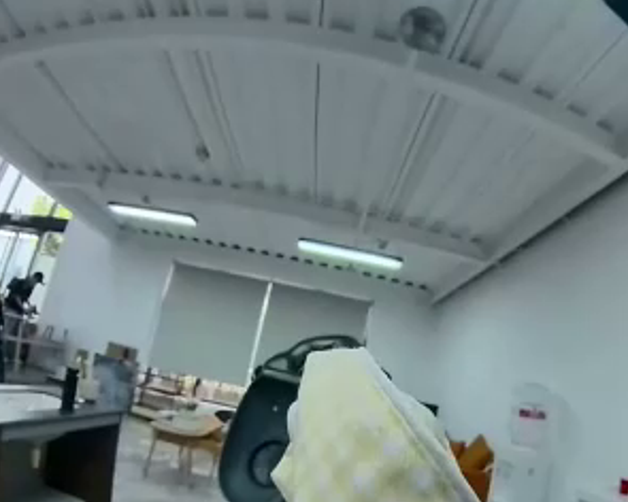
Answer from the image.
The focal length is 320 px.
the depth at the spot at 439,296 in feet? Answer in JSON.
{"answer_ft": 14.1}
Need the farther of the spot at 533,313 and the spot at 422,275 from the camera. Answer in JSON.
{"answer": "spot at 422,275"}
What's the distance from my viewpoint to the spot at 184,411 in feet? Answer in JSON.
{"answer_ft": 8.4}
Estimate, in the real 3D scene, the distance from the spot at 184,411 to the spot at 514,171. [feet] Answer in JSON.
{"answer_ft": 11.2}
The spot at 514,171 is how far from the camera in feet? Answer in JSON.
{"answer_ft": 7.4}
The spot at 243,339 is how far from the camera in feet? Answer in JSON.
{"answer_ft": 13.2}
